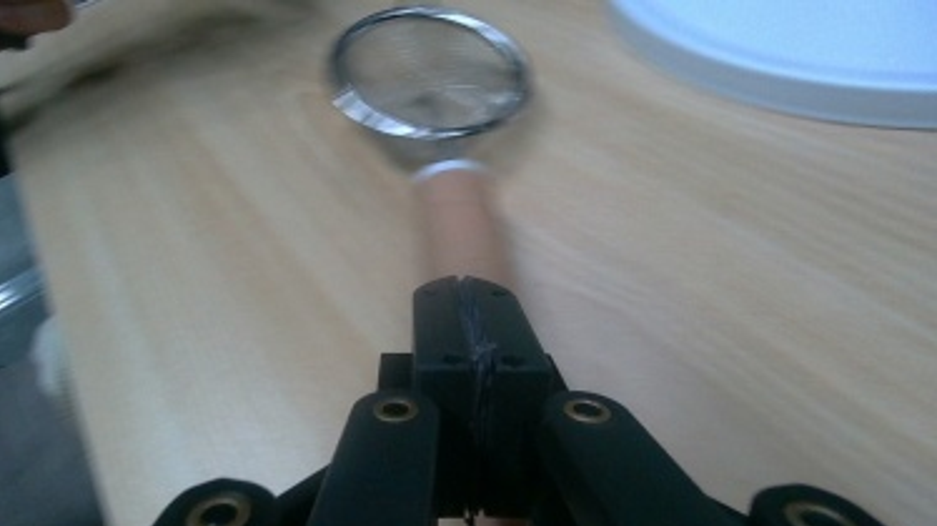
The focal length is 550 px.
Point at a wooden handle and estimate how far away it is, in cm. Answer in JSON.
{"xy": [467, 251], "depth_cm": 15.3}
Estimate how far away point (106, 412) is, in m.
0.16
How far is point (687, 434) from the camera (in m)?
0.12
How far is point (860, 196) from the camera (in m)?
0.15
